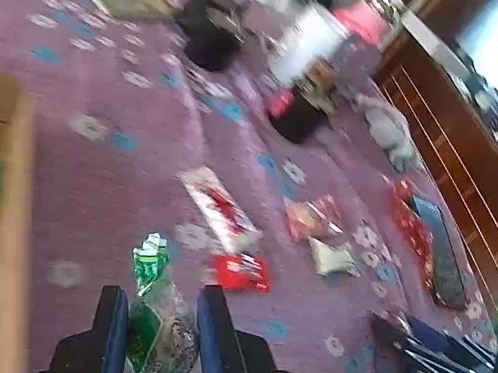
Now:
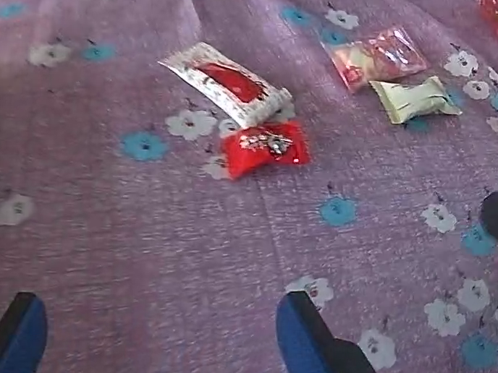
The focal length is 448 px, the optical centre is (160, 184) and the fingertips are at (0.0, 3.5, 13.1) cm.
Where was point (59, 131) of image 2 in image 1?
[98, 210]
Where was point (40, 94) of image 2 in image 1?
[80, 166]
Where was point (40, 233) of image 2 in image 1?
[87, 300]
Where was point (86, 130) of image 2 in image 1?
[119, 217]
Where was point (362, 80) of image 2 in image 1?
[303, 234]
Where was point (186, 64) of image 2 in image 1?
[196, 184]
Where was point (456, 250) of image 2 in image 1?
[341, 370]
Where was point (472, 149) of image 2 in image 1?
[359, 303]
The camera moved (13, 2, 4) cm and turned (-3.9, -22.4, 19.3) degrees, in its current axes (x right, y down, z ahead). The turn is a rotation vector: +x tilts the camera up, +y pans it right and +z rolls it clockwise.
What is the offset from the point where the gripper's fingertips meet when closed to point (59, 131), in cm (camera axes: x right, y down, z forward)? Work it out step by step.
Same point in image 1: (98, 210)
Lens distortion: small
Corrected for the turn = (98, 210) rotated by (3.9, 22.4, -19.3) degrees = (280, 169)
Disparity in x = 280 - 59 = 221 px
Pixels from centre = 280 - 160 = 120 px
Depth = (focal length * move right - pixels from centre * move ahead) / disparity = (448 * 13 - 120 * 4) / 221 = (5824 - 480) / 221 = 5344 / 221 = 24.2 cm
Right of the camera ≈ -5.6 cm
Down from the camera ≈ -3.0 cm
From the fingertips = (right, down, depth) - fingertips = (-5.6, -3.0, 24.2) - (0.0, 3.5, 13.1) = (-5.6, -6.5, 11.1) cm
If I closed now, would that point be between the fingertips? no
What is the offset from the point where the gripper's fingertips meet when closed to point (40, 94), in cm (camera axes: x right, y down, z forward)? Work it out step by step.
Same point in image 1: (80, 166)
Lens distortion: small
Corrected for the turn = (80, 166) rotated by (3.9, 22.4, -19.3) degrees = (247, 133)
Disparity in x = 247 - 40 = 207 px
Pixels from centre = 247 - 160 = 87 px
Depth = (focal length * move right - pixels from centre * move ahead) / disparity = (448 * 13 - 87 * 4) / 207 = (5824 - 348) / 207 = 5476 / 207 = 26.5 cm
Right of the camera ≈ -7.4 cm
Down from the camera ≈ -5.6 cm
From the fingertips = (right, down, depth) - fingertips = (-7.4, -5.6, 26.5) - (0.0, 3.5, 13.1) = (-7.4, -9.1, 13.4) cm
If I closed now, would that point be between the fingertips? no
